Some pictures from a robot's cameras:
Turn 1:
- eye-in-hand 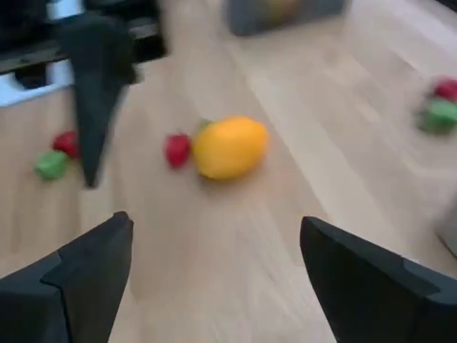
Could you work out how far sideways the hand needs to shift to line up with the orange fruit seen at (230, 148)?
1.0 inches right.

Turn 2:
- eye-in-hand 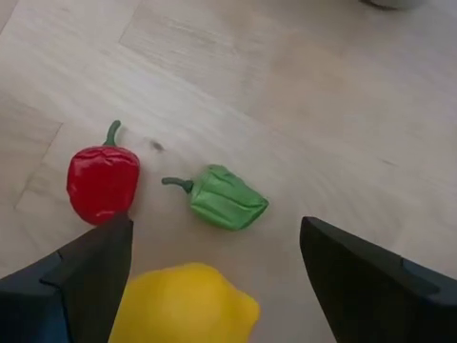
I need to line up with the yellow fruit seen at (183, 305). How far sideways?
0.5 inches left.

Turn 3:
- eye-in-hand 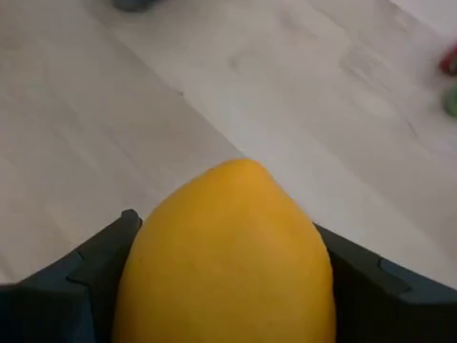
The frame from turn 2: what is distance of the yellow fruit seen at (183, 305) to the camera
Around 4.4 inches.

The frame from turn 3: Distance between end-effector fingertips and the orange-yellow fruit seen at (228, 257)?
Around 1.8 inches.

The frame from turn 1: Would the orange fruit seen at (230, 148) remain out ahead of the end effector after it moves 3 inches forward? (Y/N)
Y.

